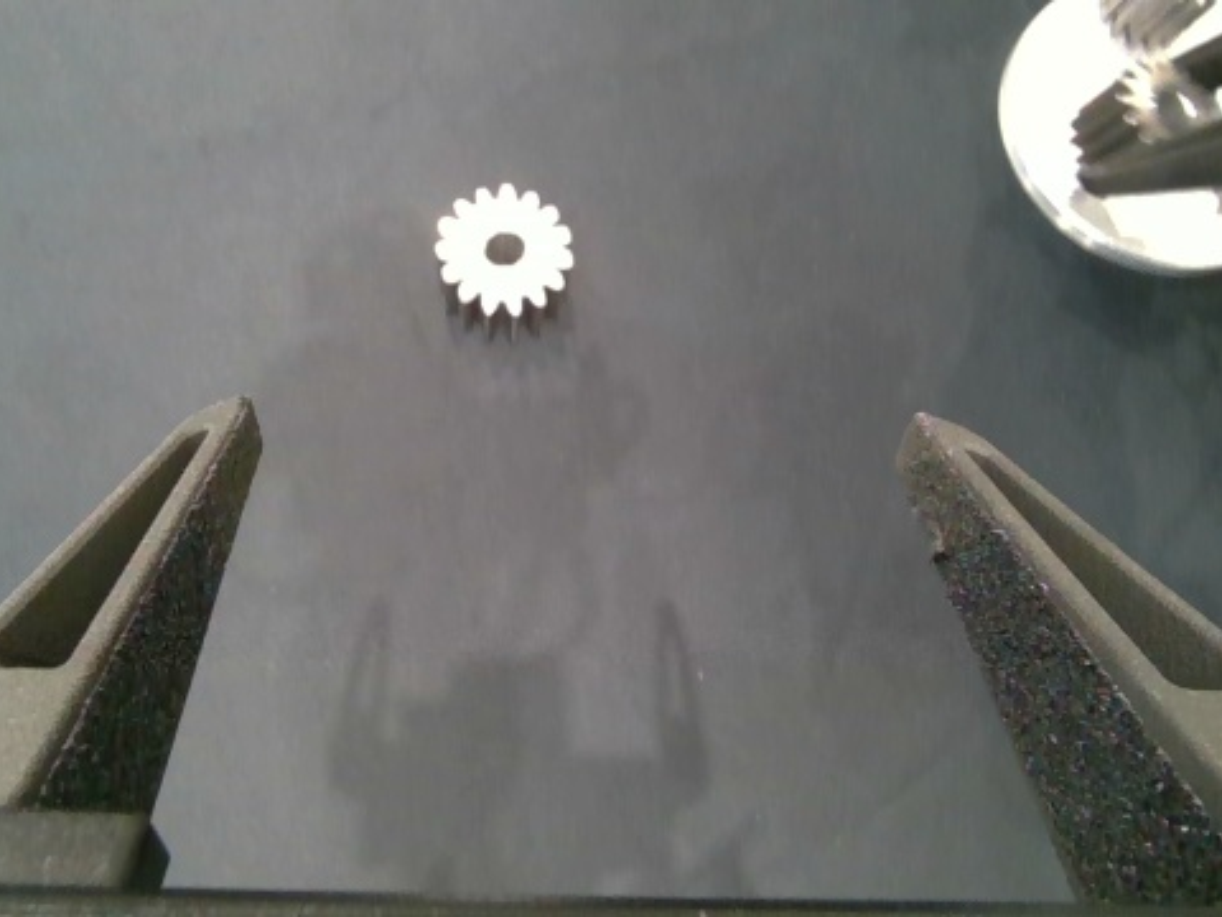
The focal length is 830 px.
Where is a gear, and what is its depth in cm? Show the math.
Pixel: (502, 253)
Opposite edges: (442, 266), (568, 237)
Apparent size = sqrt((568 - 442)**2 + (266 - 237)**2) = 129 px
Real size ~ 4.8 cm
Depth = focal length * real size / apparent size = 830 * 4.8 / 129 = 30.9 cm
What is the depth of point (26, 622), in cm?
8.2
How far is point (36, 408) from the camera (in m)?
0.314
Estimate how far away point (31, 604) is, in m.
0.083
